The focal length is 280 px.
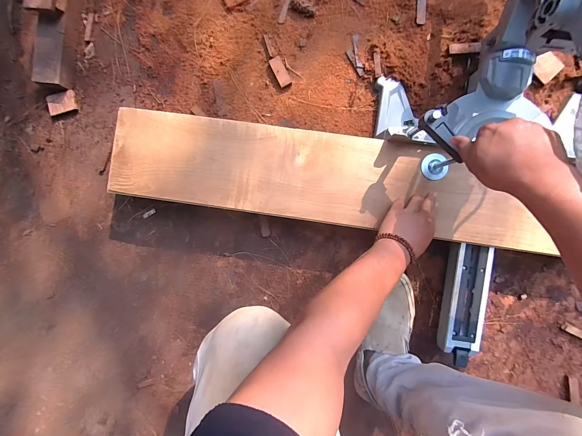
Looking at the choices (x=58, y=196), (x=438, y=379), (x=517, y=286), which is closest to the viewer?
(x=438, y=379)

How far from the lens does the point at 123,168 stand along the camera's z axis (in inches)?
22.82

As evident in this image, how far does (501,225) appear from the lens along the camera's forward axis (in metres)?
0.528

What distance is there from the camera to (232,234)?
662 millimetres

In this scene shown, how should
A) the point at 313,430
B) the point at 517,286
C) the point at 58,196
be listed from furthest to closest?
the point at 58,196, the point at 517,286, the point at 313,430

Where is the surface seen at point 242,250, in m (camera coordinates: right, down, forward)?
(-0.112, 0.075, 0.654)

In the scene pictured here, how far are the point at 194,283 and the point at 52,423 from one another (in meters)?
0.515

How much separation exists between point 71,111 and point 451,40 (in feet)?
3.015

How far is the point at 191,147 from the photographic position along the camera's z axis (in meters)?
0.568

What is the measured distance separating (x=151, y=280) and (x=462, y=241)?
2.216 ft

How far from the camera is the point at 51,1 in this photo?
64.1cm

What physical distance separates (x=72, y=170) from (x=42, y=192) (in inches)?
3.72

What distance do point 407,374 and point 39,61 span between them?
1026 millimetres

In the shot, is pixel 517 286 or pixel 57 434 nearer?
pixel 517 286

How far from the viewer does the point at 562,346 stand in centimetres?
61.8

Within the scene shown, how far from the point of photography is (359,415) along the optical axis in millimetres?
635

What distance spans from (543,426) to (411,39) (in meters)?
0.694

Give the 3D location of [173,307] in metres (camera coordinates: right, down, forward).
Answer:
(-0.274, 0.211, 0.660)

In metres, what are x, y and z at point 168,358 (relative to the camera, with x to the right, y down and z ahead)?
(-0.291, 0.336, 0.672)

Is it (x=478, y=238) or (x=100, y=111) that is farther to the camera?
(x=100, y=111)

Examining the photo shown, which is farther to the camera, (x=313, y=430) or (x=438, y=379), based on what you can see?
(x=438, y=379)

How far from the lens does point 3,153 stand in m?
0.729

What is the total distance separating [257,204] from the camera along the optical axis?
561 mm
